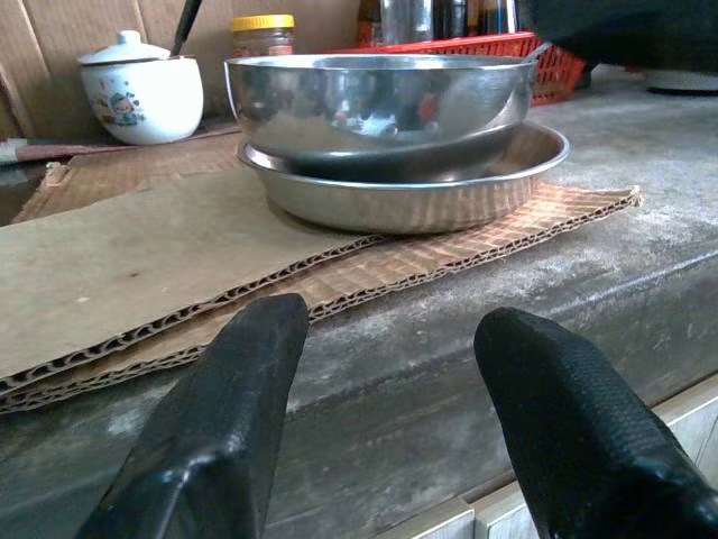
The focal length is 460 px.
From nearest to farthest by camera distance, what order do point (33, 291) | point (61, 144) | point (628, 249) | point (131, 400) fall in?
point (131, 400), point (33, 291), point (628, 249), point (61, 144)

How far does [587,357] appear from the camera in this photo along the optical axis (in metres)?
0.071

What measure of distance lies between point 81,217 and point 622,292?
0.240 meters

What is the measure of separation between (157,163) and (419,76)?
0.313m

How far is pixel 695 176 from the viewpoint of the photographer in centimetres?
26.6

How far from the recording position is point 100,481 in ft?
0.368

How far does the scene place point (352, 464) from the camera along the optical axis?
145 mm

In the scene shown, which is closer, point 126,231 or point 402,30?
point 126,231

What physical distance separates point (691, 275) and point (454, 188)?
105 millimetres

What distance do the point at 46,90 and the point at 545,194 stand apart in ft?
1.821

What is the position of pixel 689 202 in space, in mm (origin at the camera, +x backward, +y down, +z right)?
(-231, -33, 167)

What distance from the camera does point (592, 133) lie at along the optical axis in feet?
1.282

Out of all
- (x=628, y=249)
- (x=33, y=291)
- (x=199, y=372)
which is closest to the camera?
(x=199, y=372)

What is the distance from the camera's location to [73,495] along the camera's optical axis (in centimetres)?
11.1

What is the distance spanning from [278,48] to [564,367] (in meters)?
0.532

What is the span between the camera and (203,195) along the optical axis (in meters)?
0.250

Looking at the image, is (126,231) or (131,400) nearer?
(131,400)

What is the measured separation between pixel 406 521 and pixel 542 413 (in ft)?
0.398

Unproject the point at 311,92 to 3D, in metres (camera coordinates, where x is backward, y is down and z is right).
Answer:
(-0.170, -0.065, -0.019)

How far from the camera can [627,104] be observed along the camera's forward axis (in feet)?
1.634

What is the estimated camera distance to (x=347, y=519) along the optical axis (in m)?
0.155

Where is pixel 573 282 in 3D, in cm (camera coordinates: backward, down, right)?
(-17.0, 0.5, 8.0)

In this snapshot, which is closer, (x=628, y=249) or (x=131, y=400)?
(x=131, y=400)
